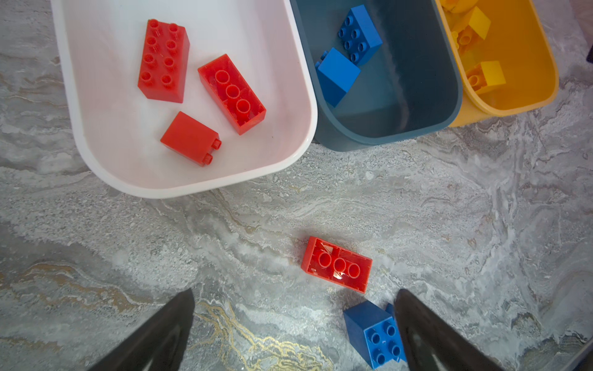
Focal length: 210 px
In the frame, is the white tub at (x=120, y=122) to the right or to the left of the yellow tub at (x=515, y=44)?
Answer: left
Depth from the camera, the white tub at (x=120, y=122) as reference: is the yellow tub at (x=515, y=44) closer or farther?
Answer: farther
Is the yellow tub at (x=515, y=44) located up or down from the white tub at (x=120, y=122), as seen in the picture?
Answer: up
